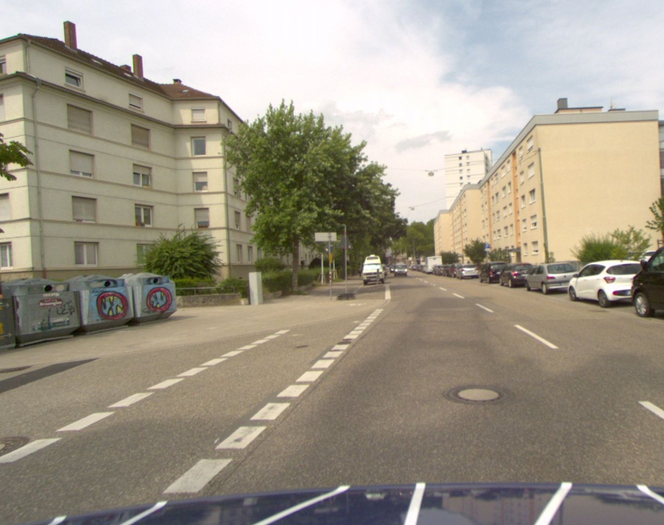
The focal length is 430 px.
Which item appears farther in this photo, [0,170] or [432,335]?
[0,170]

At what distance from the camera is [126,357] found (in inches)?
411

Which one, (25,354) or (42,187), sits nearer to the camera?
(25,354)

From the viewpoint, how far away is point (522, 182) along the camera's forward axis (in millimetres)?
46480

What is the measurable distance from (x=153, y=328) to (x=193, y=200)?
26.1m

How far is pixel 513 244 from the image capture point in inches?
1913

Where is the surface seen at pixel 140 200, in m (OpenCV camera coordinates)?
(-13.72, -4.67, 36.49)

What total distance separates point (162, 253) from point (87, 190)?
1228cm

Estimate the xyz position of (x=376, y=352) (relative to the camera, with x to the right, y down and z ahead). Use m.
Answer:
(0.92, 1.69, 8.14)

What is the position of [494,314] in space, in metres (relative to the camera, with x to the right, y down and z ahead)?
(4.77, 1.52, 11.81)

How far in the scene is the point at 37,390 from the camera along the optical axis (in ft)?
26.3

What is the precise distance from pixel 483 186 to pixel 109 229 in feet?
192

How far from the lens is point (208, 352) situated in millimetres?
10071

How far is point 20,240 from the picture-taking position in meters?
30.6

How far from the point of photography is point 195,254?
81.0 ft

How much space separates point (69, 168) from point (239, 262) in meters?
13.7

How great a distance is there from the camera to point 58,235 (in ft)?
103

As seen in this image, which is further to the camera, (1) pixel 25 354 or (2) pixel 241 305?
(2) pixel 241 305

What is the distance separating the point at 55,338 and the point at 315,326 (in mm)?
6605

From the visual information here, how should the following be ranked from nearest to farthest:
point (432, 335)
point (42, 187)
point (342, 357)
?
point (342, 357) → point (432, 335) → point (42, 187)

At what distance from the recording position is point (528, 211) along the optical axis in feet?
145

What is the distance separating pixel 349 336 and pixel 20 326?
26.3 ft

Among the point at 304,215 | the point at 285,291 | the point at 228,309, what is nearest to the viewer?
the point at 228,309
